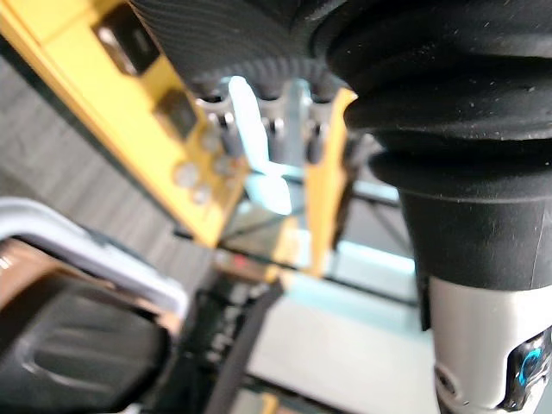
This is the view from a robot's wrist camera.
What is the distance between the camera and the point at (106, 257)?
Answer: 31.6 cm
What is the distance between the camera and the point at (504, 400)?
Answer: 8.8 cm
What is the distance between the camera and the point at (350, 71)?
Answer: 6.8 cm
